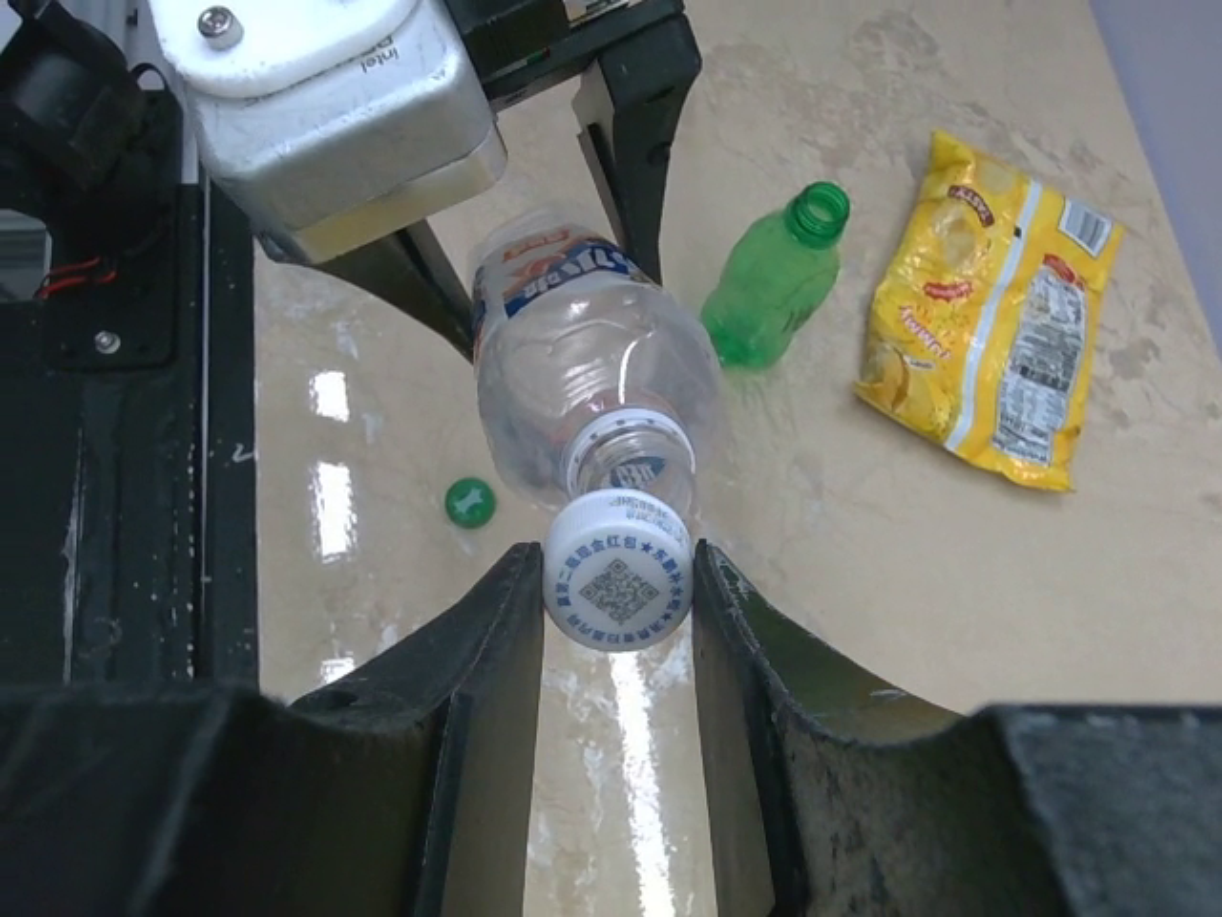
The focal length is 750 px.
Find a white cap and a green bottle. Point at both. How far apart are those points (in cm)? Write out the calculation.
White cap: pixel (617, 553), depth ~ 13.8 cm
Green bottle: pixel (783, 266), depth ~ 39.9 cm
Gap in the image plane ~ 15.0 cm
Depth gap = 39.9 - 13.8 = 26.1 cm
Total distance = sqrt(gap in the image plane**2 + depth gap**2) = sqrt(15.0**2 + 26.1**2) = 30.1 cm
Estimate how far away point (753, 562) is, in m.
0.479
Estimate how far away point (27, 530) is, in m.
0.420
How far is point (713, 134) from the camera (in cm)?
56.6
